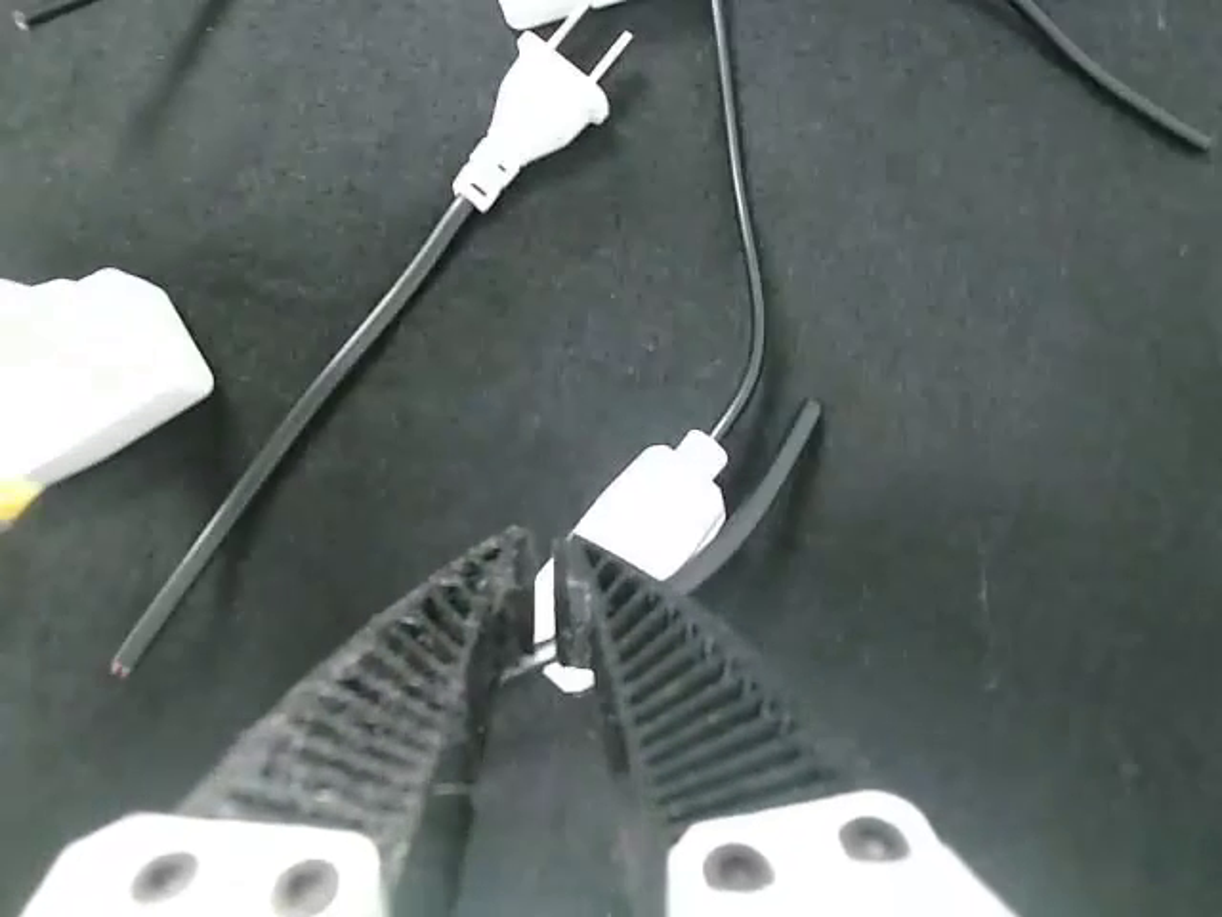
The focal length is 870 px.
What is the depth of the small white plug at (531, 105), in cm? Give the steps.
True size ≈ 2.1 cm
Edges: (499, 91), (583, 129)
Apparent size = √((583 - 499)² + (129 - 91)²) = 92 px
Distance = focal length × true size / apparent size = 870 × 2.1 / 92 = 19.9 cm
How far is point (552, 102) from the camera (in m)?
0.200
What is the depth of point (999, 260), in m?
0.200
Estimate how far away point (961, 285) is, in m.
0.200
